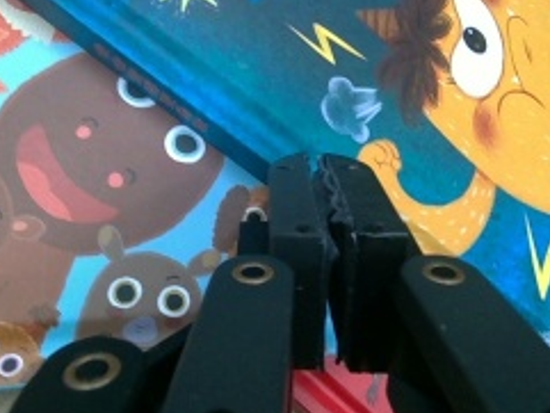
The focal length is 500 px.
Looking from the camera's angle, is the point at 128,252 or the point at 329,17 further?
the point at 329,17

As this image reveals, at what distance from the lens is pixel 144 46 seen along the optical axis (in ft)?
0.335

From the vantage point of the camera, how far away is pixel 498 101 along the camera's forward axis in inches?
5.38

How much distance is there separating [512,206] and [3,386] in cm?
12.0

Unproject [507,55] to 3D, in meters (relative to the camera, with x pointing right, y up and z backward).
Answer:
(0.068, 0.044, -0.144)

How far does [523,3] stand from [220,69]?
107 mm

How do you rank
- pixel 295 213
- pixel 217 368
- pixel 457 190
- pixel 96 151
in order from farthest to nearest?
pixel 457 190 > pixel 96 151 > pixel 295 213 > pixel 217 368

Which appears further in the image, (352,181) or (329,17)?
(329,17)

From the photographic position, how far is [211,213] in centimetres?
10.6

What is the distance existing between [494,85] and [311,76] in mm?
57

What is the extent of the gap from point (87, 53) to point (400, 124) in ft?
0.243

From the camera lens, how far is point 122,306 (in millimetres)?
95

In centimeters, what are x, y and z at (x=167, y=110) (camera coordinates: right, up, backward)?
(-2.3, 2.1, -10.7)

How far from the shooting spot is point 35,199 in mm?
94

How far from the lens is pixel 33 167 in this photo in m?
0.095

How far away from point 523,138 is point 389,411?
0.081 metres

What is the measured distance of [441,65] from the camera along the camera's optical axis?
5.21 inches

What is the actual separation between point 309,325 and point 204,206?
40 mm

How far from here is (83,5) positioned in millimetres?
100

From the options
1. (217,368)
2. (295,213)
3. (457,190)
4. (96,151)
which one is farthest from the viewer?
(457,190)

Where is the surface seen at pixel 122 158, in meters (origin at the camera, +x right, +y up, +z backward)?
(-0.032, 0.010, -0.102)

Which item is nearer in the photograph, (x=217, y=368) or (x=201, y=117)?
(x=217, y=368)

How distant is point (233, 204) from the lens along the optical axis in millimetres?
109
